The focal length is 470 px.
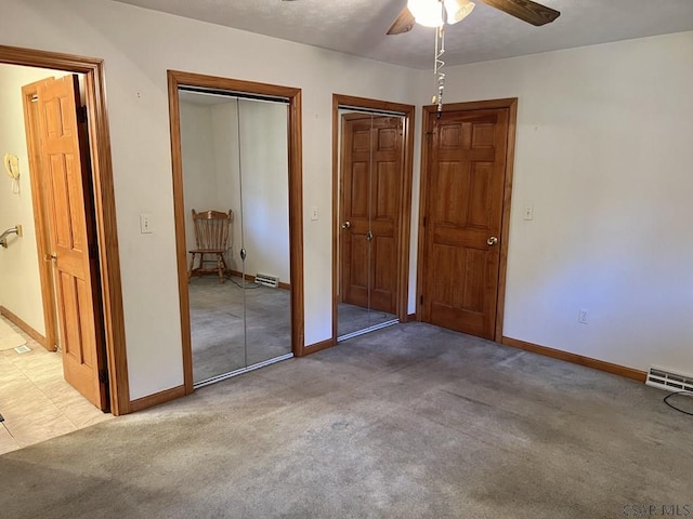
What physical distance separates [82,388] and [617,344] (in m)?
3.94

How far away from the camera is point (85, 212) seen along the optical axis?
9.28ft

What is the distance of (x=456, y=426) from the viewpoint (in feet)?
9.52

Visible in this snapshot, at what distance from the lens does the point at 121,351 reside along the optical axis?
9.57ft

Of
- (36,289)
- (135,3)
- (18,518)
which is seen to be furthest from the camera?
(36,289)

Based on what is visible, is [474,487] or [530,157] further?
[530,157]

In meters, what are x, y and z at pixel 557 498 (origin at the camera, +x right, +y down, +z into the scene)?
(1.01, 1.15, 2.27)

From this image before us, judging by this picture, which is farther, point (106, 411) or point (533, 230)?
point (533, 230)

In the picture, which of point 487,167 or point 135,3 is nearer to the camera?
point 135,3

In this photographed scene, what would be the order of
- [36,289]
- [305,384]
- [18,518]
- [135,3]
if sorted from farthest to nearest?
[36,289] → [305,384] → [135,3] → [18,518]

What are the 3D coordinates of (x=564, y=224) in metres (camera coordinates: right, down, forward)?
(1.77, -0.29, 3.85)

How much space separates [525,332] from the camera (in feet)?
13.8

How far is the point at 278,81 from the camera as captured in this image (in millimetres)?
3482

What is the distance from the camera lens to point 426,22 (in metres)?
2.15

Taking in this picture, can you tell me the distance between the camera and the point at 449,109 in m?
4.43

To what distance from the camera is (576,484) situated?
7.77 ft

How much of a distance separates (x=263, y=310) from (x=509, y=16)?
2679 mm

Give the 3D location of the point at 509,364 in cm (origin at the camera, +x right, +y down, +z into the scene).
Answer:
(133, 86, 386)

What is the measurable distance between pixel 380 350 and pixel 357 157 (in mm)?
1795

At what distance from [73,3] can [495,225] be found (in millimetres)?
3452

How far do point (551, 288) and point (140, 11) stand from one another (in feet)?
11.8

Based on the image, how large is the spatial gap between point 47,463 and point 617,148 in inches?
165

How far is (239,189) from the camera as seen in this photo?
3494 mm
